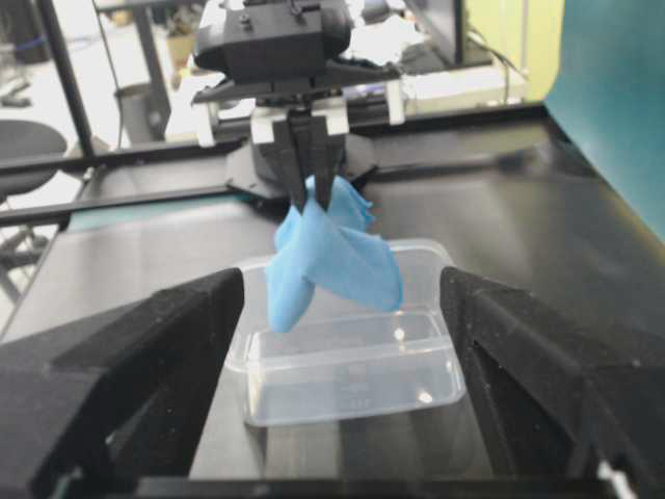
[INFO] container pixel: (353, 385)
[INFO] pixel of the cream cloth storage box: Not in the image
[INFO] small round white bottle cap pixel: Not in the image
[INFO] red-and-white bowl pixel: No red-and-white bowl in this image
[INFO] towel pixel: (333, 254)
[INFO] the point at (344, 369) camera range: 474 millimeters
